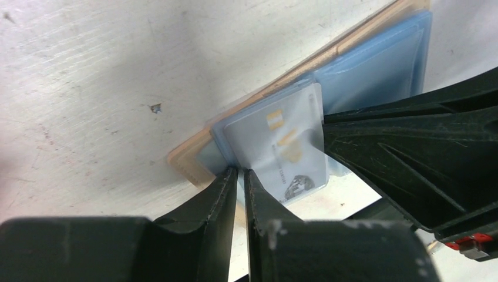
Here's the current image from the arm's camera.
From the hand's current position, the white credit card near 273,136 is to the right.
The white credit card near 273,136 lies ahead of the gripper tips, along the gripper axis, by 1.0 centimetres.
